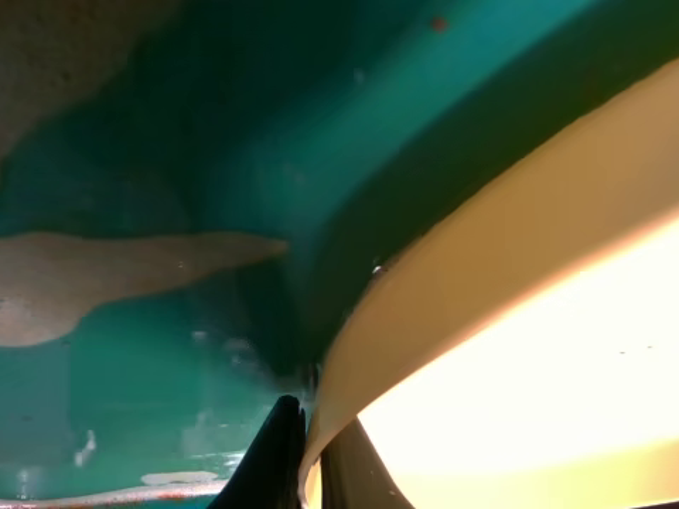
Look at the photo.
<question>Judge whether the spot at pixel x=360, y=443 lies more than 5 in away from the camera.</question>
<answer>nope</answer>
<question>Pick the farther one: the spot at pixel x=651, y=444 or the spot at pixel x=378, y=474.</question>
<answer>the spot at pixel x=651, y=444</answer>
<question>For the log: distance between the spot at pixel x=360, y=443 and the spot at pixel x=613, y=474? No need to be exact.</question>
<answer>~6 in</answer>
